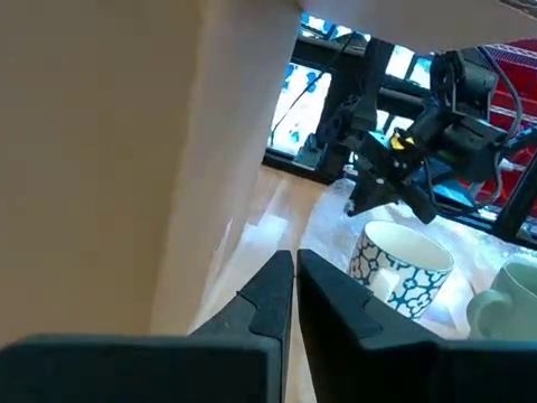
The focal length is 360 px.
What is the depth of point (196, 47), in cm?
13.9
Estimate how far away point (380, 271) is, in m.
0.31
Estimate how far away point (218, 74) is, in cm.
16.4
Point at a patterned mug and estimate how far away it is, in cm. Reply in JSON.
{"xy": [401, 262], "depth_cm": 29.9}
